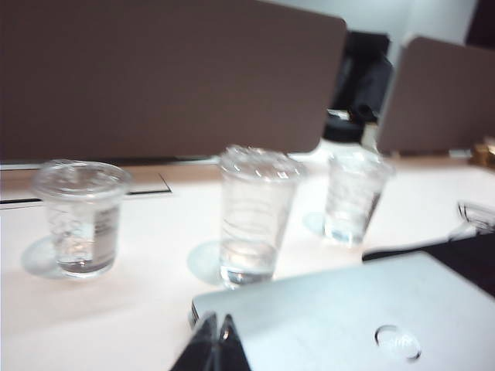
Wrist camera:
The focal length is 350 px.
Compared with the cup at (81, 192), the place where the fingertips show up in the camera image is lower.
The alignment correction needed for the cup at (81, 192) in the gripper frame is 156 mm to the left and 88 mm down.
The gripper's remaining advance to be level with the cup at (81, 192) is 224 mm.
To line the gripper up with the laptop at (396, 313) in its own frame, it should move 154 mm to the right and 212 mm down.
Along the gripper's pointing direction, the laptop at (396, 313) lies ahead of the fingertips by 192 mm.
